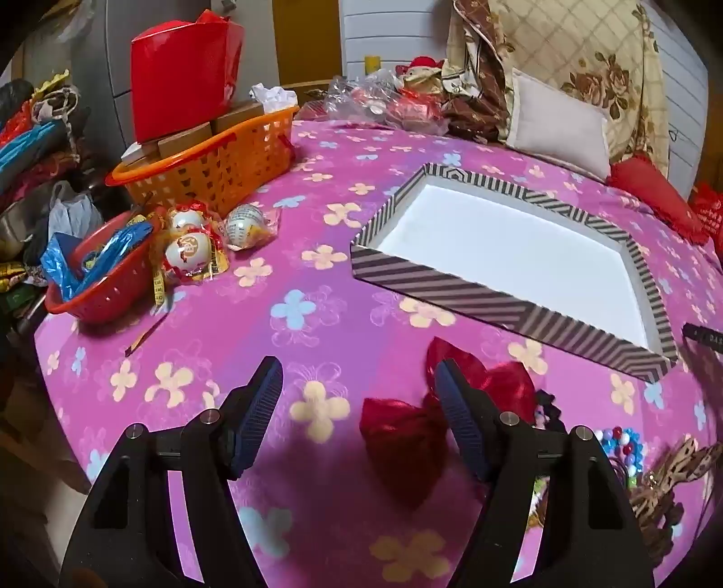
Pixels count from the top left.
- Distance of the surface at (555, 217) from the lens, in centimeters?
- Roughly 29.8 cm from the viewpoint.
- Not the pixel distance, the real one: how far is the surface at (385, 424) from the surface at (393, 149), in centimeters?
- It's about 53.2 cm.
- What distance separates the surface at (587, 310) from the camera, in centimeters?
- Roughly 20.3 cm from the viewpoint.
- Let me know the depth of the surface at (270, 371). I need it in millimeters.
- Close to 103 mm.
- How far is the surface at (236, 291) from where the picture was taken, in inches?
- I'd say 9.6 in.
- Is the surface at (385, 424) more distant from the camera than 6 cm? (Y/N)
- Y
